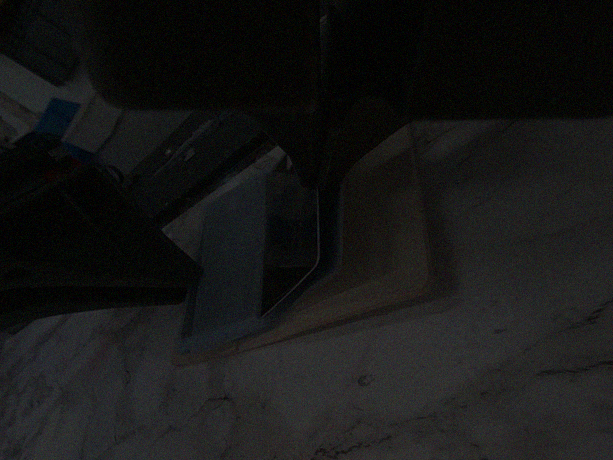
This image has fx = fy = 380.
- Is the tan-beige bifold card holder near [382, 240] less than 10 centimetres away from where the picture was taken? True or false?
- false
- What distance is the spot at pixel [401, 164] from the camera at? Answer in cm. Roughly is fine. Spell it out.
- fifteen centimetres
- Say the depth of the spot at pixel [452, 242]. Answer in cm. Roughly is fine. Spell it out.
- twelve centimetres
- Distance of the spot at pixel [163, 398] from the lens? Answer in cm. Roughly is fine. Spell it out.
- twenty centimetres
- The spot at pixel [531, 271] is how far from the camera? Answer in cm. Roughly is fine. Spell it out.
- ten centimetres
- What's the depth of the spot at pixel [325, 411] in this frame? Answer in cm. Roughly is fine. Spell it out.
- thirteen centimetres
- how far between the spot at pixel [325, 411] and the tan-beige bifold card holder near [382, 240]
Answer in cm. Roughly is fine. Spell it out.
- six centimetres
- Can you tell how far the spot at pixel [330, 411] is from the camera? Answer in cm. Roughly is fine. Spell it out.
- thirteen centimetres
